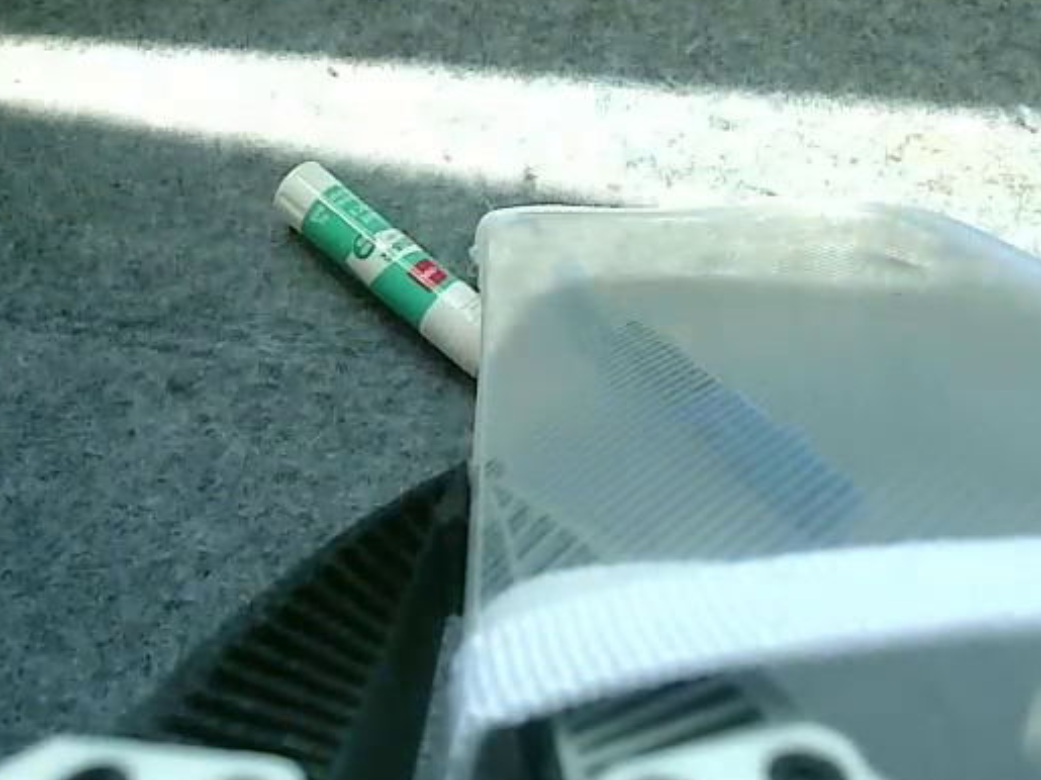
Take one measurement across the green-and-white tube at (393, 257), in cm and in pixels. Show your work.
Real span: about 1.9 cm
Opposite edges: (368, 289), (409, 239)
Span in pixels = sqrt((409 - 368)^2 + (289 - 239)^2) = 65 px
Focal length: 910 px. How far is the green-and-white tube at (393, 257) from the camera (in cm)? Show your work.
Depth = focal length * real span / span in pixels = 910 * 1.9 / 65 = 26.6 cm
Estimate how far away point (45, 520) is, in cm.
27.0
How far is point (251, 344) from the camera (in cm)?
27.7
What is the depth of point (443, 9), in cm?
29.6
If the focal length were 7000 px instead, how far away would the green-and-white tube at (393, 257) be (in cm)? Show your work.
Depth = focal length * real span / span in pixels = 7000 * 1.9 / 65 = 204.6 cm
